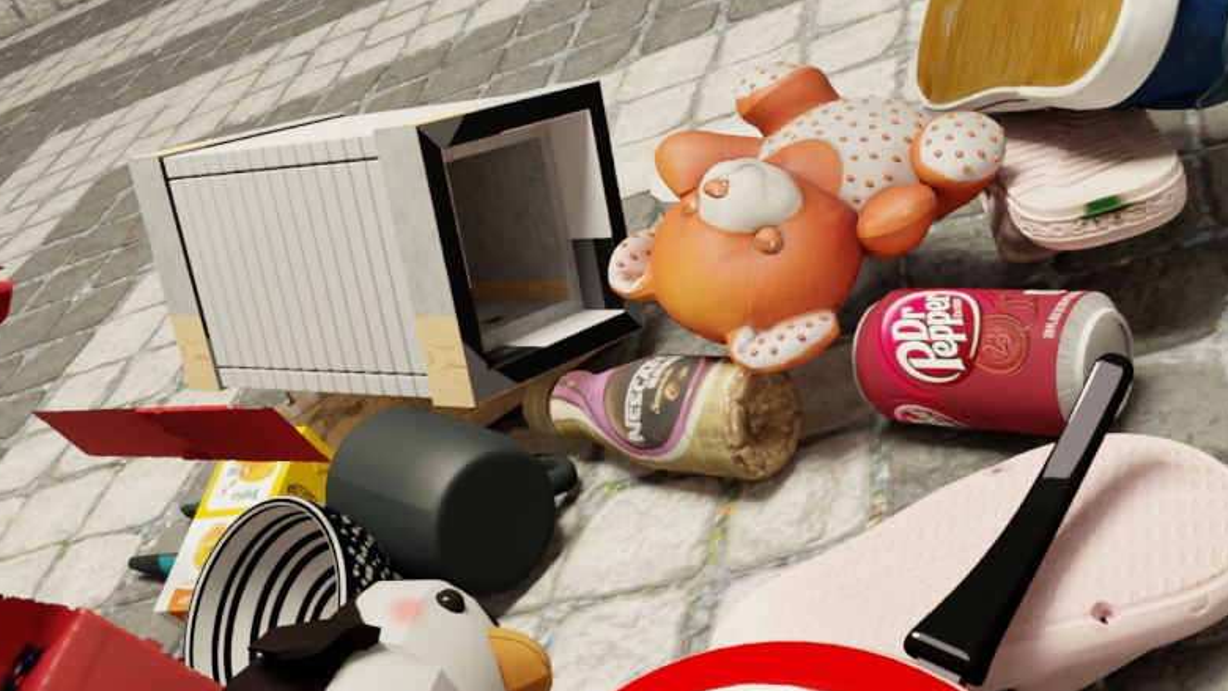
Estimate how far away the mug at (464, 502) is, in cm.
74.4
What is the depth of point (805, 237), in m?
0.656
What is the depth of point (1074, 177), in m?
0.699
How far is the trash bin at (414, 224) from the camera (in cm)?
83.5
